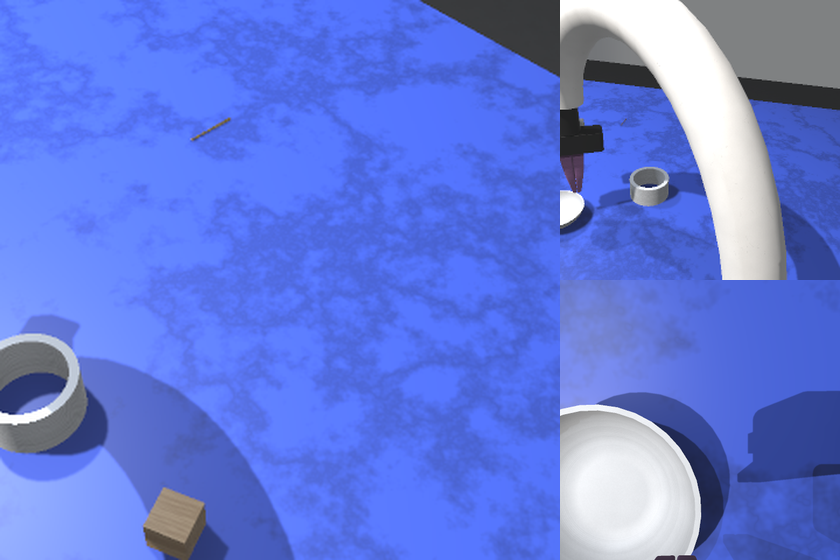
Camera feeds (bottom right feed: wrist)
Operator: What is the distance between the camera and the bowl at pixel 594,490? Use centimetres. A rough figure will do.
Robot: 17 cm, roughly.
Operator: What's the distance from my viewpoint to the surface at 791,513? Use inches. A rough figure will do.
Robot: Its depth is about 7 in.
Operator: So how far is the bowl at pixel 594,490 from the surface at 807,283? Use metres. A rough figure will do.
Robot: They're about 0.18 m apart.
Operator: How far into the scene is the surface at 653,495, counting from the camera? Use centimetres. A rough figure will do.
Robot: The camera is 17 cm from the surface at 653,495.
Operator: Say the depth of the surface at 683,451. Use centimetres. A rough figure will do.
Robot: Approximately 17 cm.
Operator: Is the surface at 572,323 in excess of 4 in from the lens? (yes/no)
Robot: yes
